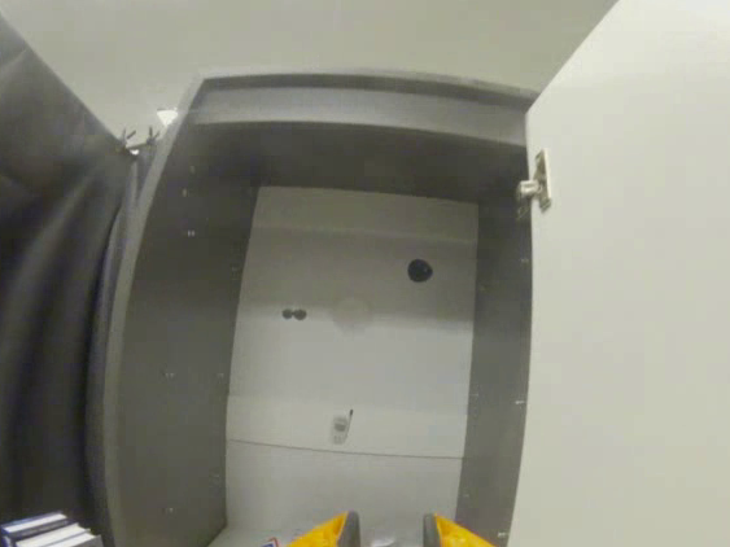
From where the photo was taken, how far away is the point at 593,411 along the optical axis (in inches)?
8.97

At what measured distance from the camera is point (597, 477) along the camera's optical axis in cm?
20.2

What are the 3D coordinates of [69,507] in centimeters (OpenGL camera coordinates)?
(-71.5, -55.8, -65.5)

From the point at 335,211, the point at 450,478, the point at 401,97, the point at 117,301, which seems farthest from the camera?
the point at 335,211

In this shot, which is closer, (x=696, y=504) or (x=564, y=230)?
(x=696, y=504)

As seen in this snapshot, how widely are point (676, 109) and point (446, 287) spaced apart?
1.546 ft

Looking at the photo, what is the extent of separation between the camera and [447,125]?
38.8 centimetres

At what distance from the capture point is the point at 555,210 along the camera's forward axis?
0.320 m

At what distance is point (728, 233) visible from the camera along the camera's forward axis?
13.8cm

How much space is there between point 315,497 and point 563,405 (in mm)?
419

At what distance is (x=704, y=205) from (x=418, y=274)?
0.479 metres

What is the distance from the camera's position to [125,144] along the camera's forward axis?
37.98 inches

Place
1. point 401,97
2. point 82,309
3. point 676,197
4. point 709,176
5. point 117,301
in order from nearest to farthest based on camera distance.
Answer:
1. point 709,176
2. point 676,197
3. point 117,301
4. point 401,97
5. point 82,309

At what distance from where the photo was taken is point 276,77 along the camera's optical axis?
391mm

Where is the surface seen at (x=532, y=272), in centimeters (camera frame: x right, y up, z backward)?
(15.8, 0.5, -38.5)

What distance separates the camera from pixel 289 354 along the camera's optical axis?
0.586 meters

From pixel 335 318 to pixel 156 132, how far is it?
938 mm

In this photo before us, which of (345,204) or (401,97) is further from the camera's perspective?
(345,204)

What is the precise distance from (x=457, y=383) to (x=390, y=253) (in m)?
0.238

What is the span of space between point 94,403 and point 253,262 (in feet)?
1.995

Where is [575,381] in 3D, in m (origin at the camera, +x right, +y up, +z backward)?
(0.144, -0.081, -0.257)

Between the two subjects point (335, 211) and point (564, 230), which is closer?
point (564, 230)

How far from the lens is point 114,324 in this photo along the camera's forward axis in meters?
0.286
